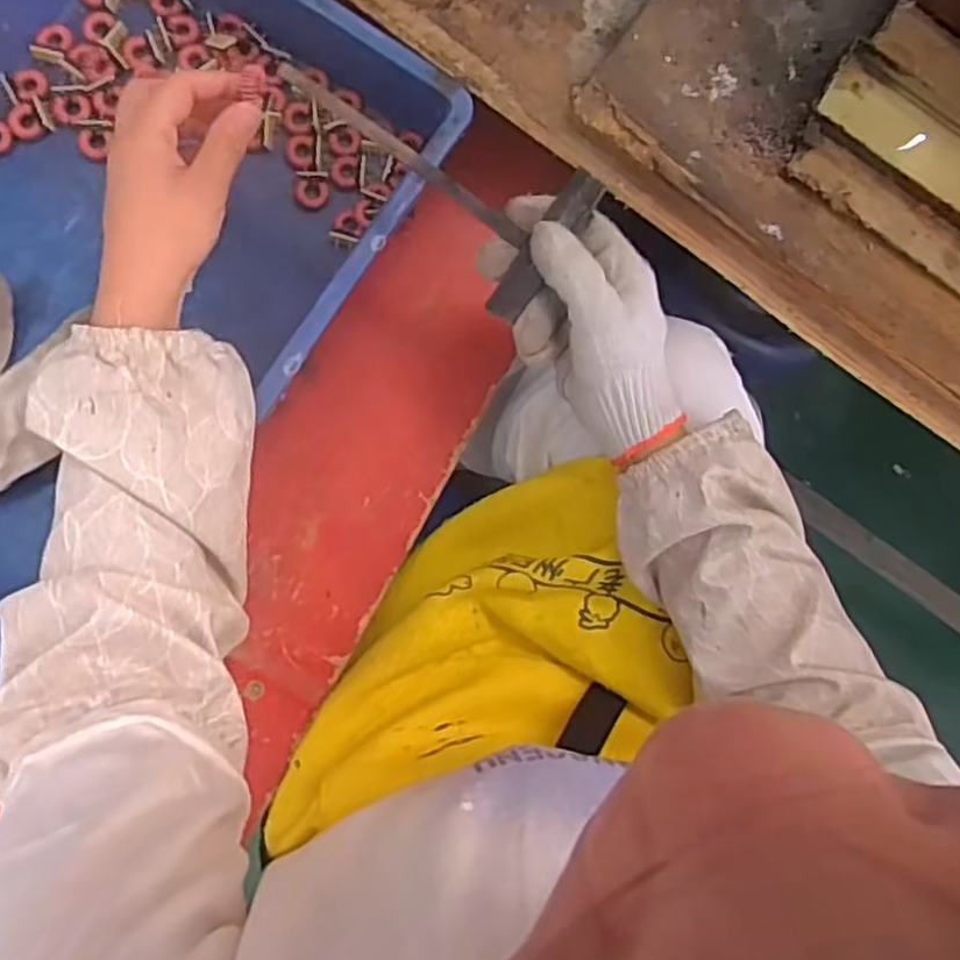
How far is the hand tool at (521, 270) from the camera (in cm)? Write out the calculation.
Edge pixels: (279, 66), (530, 252)
Real size across the view ≈ 16.7 cm
Size in the image = √((530 - 279)² + (252 - 66)²) = 312 px
Focal length ≈ 770 px
Distance = focal length · real size / size in the image = 770 · 16.7 / 312 = 41.2 cm
